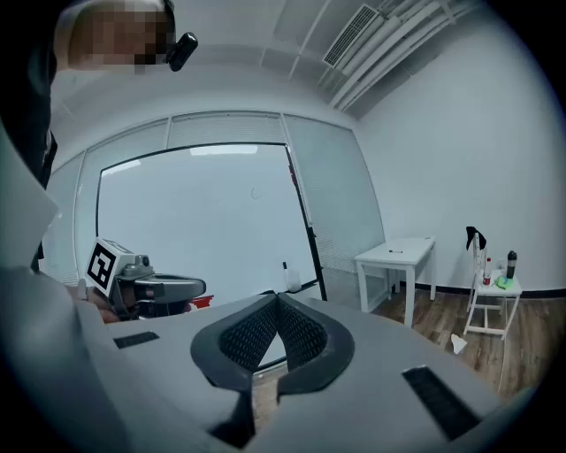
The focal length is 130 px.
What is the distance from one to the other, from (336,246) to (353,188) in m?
0.671

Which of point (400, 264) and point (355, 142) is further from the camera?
point (355, 142)

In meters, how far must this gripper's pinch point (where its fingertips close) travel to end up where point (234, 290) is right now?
0.598

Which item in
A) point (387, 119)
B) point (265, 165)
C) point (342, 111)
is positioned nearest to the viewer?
point (265, 165)

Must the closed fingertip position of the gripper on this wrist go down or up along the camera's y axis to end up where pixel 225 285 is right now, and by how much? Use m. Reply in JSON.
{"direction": "down", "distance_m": 0.230}

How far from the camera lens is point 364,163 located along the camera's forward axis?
147.4cm

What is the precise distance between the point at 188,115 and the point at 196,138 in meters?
0.306

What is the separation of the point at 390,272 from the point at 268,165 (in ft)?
6.297

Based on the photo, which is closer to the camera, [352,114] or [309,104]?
[309,104]

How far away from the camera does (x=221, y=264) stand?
1.938 ft

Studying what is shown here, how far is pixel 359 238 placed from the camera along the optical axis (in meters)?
1.291

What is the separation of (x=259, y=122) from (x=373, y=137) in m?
1.461

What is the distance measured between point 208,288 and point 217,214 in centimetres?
36.1

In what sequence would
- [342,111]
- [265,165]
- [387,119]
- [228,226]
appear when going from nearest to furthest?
[228,226], [265,165], [387,119], [342,111]

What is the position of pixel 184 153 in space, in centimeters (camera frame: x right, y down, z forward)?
(-53.2, -39.5, 57.2)

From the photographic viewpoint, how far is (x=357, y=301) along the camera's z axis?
1.230 m

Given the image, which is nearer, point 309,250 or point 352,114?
point 309,250

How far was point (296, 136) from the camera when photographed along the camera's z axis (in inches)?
45.95

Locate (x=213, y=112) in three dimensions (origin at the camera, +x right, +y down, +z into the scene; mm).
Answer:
(-625, -1028, 906)

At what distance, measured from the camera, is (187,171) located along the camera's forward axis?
1.886 ft

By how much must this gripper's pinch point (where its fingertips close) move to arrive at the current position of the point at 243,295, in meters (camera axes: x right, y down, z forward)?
(-0.188, 0.287, 0.500)

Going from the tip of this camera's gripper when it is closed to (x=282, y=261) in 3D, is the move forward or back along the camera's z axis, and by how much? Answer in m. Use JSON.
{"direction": "forward", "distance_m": 0.594}

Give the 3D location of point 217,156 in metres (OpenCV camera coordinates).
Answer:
(-0.354, -0.385, 0.638)

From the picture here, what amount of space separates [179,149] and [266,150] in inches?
19.67

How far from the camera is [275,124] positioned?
1111 mm

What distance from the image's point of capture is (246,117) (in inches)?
39.93

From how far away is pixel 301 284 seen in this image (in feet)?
2.168
